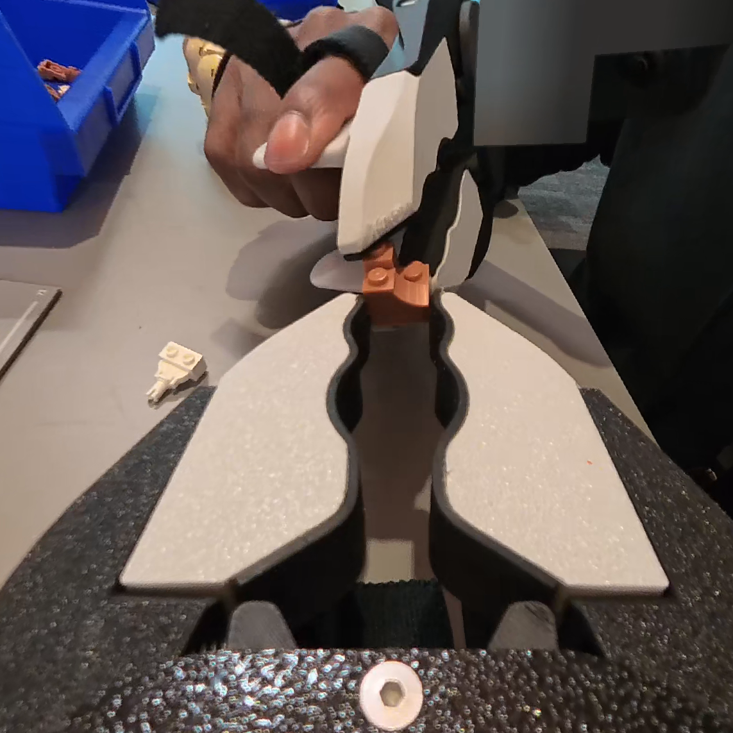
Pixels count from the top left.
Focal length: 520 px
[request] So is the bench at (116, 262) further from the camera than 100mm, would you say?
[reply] Yep
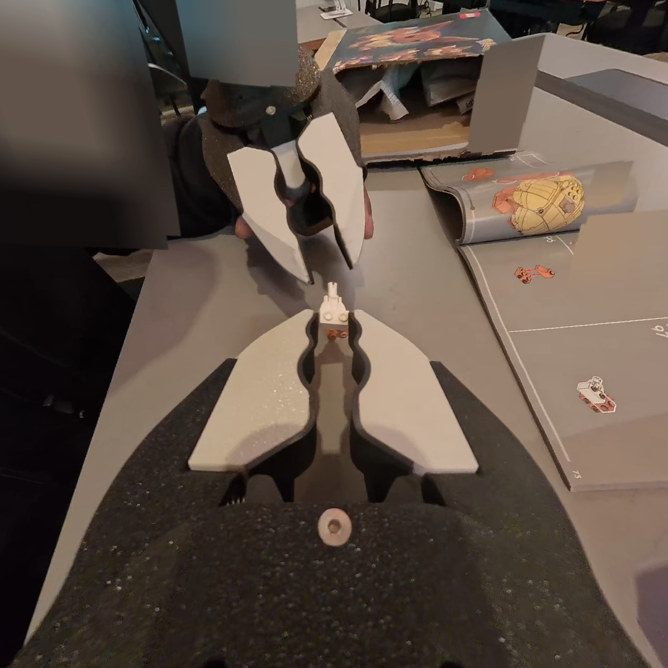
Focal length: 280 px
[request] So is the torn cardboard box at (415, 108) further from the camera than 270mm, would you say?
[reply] Yep
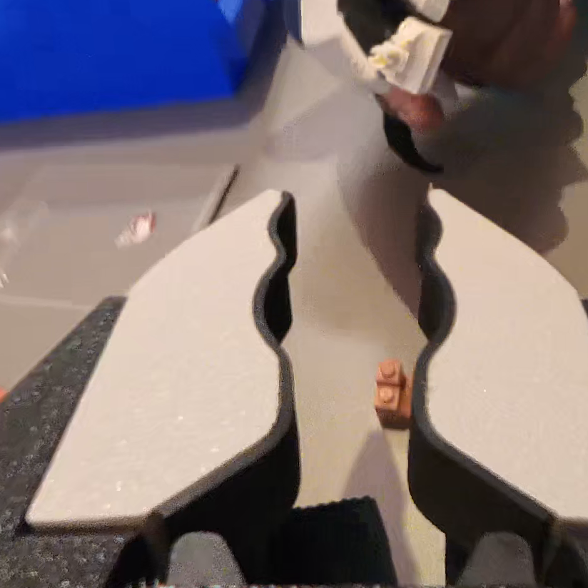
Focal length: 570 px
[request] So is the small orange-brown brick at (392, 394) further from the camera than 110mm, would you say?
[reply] Yep
